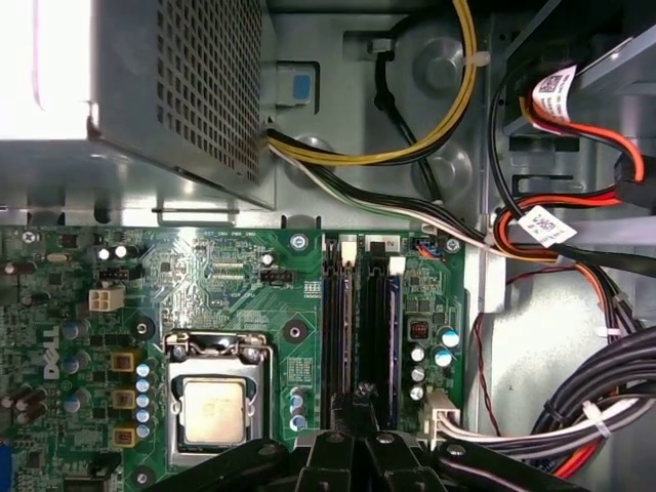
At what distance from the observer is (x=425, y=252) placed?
192 mm

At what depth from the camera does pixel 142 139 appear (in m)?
0.066

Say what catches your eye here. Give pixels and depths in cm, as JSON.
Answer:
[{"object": "thin dark bluish-green stick", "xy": [345, 328], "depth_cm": 19.1}, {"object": "green motherboard", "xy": [227, 278], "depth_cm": 19.6}, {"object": "square silver processor", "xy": [216, 411], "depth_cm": 19.2}]

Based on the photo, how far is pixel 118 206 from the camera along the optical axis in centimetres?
18.6

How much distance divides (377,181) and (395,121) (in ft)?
0.103

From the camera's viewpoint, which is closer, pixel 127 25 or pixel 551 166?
pixel 127 25

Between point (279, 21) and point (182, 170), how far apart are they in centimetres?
15.3

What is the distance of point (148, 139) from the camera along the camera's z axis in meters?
0.068

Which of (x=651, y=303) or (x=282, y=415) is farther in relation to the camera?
(x=282, y=415)

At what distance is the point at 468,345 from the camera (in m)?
0.201

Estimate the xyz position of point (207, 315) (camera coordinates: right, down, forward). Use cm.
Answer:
(-5.8, 3.1, 19.6)

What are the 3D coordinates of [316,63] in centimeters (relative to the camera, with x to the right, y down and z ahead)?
(-0.5, -9.4, 20.2)

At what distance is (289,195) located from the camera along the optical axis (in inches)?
8.00

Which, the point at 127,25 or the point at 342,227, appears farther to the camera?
the point at 342,227

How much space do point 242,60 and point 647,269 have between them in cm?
14.6

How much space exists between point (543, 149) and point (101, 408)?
25.0cm

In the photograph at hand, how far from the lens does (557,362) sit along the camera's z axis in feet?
0.684

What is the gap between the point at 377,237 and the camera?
0.630ft
